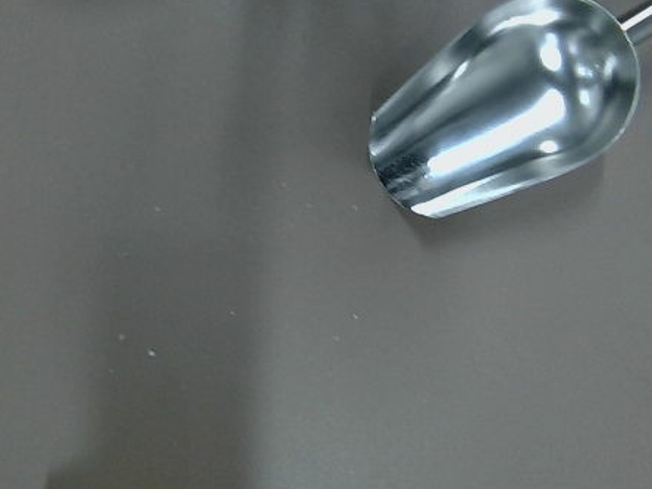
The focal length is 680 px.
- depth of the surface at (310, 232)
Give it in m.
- ~0.389 m.
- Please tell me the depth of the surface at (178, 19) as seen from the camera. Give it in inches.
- ~15.4 in.
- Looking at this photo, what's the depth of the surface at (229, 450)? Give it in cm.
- ~38.6 cm.
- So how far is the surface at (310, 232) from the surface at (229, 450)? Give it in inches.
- ~5.1 in.
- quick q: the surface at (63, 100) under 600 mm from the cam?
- Yep.
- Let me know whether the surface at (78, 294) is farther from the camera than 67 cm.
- Nope.
